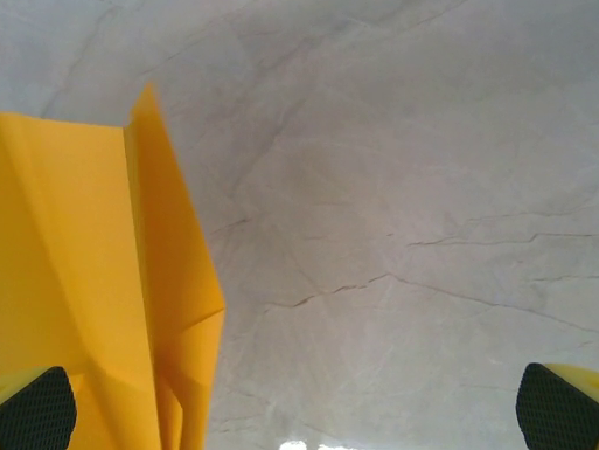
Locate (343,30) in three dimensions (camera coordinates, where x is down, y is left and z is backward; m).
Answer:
(-0.094, -0.021, -0.221)

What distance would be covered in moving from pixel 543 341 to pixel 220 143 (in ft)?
0.60

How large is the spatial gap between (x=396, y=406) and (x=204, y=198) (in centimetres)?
14.7

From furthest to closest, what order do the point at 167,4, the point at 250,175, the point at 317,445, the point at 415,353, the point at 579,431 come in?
the point at 167,4 → the point at 250,175 → the point at 317,445 → the point at 415,353 → the point at 579,431

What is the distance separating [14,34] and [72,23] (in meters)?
0.08

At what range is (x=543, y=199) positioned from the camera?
7.03 inches

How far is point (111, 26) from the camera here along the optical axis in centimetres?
30.4

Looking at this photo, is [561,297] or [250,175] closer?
[561,297]

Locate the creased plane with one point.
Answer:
[71, 296]

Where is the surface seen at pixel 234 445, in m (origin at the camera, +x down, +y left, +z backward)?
(0.118, 0.035, -0.247)

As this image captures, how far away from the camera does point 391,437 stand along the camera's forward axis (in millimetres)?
205

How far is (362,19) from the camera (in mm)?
216

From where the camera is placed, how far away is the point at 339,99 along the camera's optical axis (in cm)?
22.1

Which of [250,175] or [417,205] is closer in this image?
[417,205]

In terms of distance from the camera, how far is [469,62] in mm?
192

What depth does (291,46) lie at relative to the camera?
23.5 cm

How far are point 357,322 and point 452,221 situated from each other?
0.06 metres

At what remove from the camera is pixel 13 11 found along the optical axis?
0.36 m
